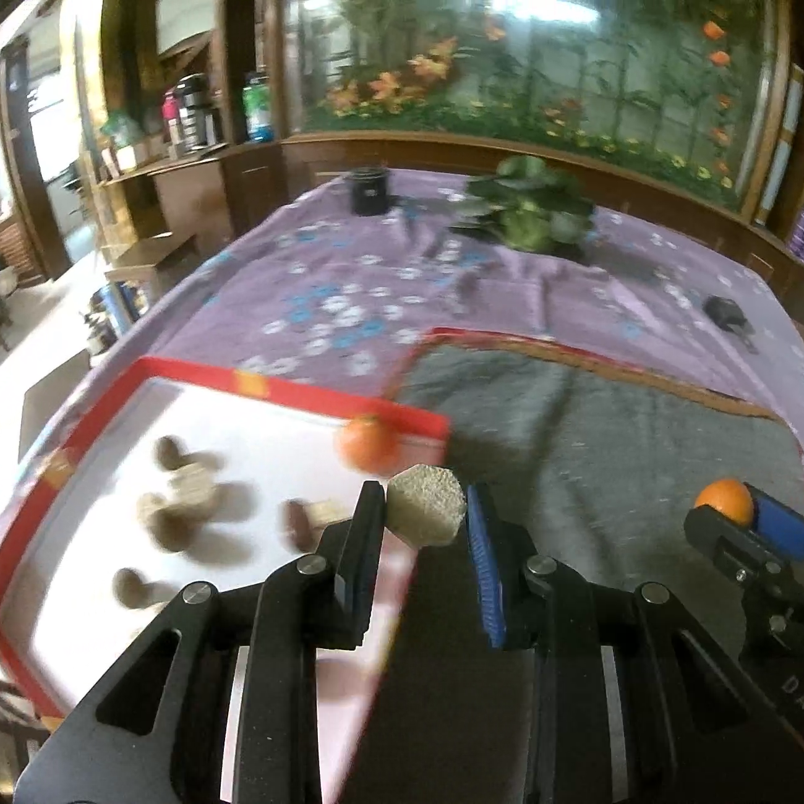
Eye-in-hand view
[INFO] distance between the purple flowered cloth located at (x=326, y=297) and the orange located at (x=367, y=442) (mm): 206
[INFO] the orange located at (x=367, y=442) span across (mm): 36
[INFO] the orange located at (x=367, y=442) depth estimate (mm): 197
